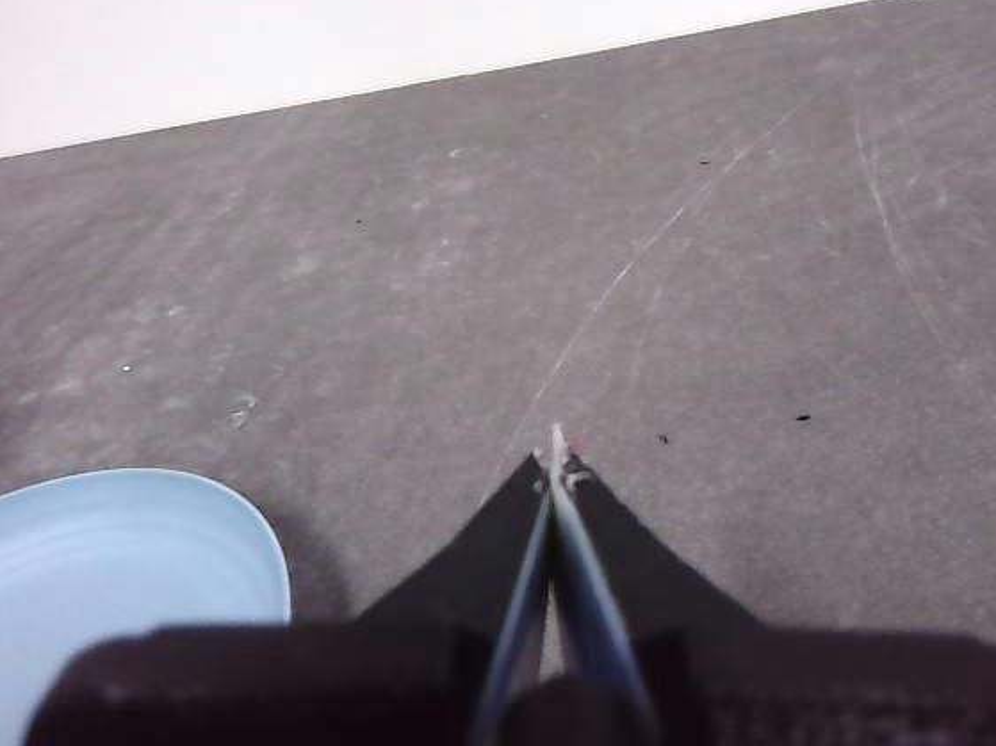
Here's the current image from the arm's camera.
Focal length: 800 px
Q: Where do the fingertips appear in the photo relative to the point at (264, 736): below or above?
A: above
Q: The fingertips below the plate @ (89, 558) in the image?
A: no
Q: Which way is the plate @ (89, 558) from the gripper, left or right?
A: left
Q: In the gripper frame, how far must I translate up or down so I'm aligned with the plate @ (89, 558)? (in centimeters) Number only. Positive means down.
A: +11.9
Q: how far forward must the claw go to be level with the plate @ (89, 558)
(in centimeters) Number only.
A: 13.1
